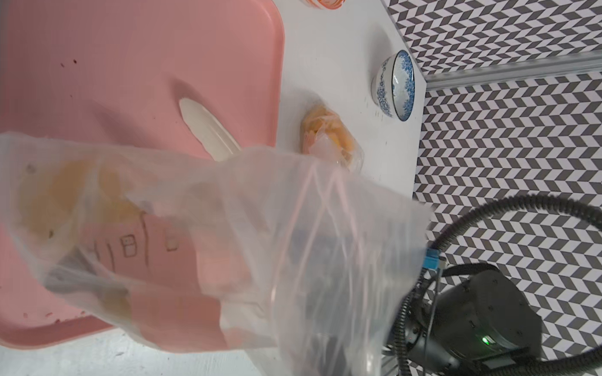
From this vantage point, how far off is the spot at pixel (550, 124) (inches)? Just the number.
25.9
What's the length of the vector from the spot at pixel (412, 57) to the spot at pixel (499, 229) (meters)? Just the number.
0.464
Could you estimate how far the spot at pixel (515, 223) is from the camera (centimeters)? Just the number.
69.3
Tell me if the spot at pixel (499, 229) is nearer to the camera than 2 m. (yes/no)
yes
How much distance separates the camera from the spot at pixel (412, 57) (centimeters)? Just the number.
75.4
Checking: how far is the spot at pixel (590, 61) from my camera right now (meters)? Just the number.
0.610
